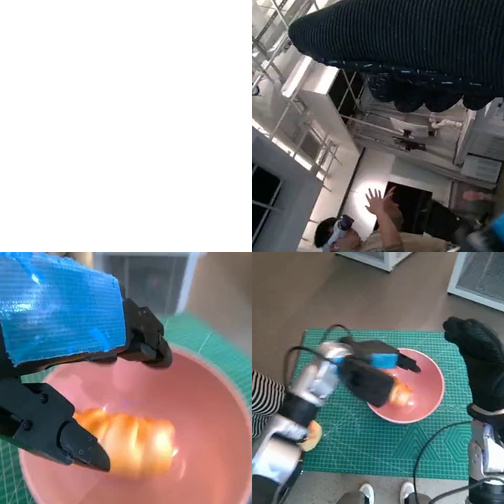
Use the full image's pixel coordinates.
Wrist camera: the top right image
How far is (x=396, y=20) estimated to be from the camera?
0.10 m

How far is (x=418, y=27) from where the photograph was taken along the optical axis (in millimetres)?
98

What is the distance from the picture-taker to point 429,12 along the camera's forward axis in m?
0.10

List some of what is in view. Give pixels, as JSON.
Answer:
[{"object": "person", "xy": [367, 241]}]

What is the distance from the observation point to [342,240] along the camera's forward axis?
49.96 inches

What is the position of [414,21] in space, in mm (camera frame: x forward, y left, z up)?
(99, -14, 40)

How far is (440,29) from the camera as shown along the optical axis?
9.5cm

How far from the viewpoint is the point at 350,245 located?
1.27m

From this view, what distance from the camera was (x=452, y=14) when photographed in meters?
0.09

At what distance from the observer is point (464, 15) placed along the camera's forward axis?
0.09m

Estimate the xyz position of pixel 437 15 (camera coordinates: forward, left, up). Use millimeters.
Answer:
(95, -22, 42)
